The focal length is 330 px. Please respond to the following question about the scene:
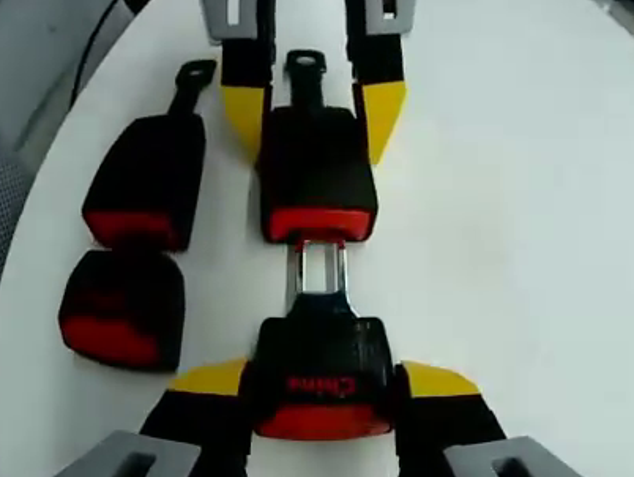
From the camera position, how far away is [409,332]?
0.494 feet

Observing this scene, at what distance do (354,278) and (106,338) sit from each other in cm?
11.5

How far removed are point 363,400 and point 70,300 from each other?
0.118 m

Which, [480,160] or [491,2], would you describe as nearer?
[480,160]

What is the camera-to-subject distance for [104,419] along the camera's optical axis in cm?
11.7

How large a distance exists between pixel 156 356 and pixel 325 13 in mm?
330

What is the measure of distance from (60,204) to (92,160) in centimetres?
3.7

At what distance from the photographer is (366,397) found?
0.106m

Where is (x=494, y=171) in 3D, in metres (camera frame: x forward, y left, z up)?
(0.200, -0.120, 0.042)

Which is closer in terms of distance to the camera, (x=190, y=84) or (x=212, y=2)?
(x=212, y=2)

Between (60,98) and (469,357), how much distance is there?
35.9cm

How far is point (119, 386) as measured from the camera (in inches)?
4.96

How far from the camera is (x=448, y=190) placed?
0.190 metres

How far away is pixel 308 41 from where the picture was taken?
0.254 metres

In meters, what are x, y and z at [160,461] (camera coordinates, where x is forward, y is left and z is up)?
(0.054, 0.032, -0.049)

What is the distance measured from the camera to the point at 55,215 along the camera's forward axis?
160 mm

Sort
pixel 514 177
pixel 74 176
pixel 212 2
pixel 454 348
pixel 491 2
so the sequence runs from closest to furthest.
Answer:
1. pixel 212 2
2. pixel 454 348
3. pixel 74 176
4. pixel 514 177
5. pixel 491 2

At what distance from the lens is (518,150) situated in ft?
0.694

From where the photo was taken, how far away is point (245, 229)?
6.64 inches

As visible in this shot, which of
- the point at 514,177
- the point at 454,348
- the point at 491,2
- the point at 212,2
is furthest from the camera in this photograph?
the point at 491,2

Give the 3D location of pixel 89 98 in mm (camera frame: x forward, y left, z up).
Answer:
(207, 185, 107)

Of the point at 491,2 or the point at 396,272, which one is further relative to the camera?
the point at 491,2

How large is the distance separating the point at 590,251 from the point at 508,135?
0.358 ft
